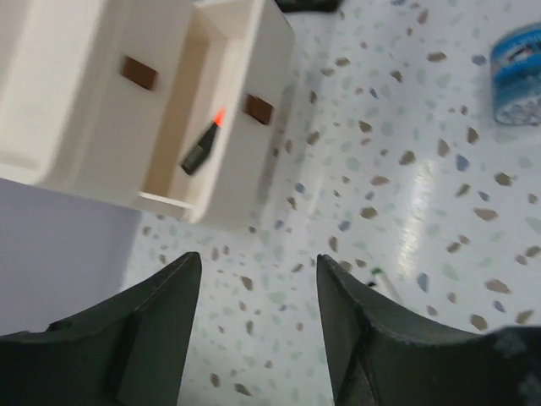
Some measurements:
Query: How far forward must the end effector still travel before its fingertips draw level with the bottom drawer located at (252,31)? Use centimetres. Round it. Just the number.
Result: 28
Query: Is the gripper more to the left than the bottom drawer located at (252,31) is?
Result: nope
